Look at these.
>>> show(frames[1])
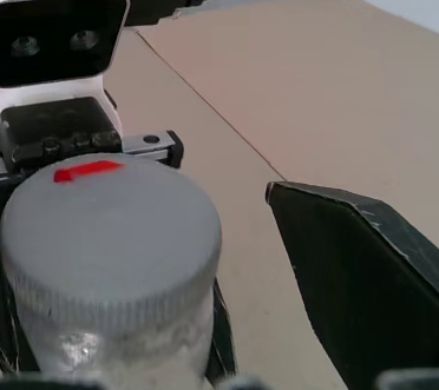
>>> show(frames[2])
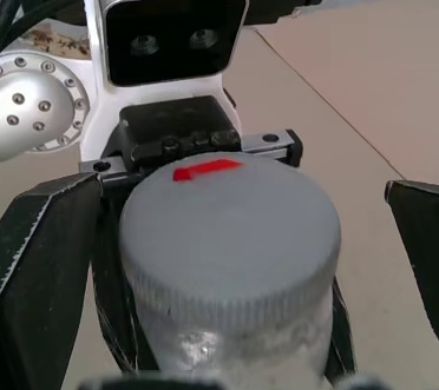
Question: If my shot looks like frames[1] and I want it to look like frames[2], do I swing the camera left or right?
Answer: left

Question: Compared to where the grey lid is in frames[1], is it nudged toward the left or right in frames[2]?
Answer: right

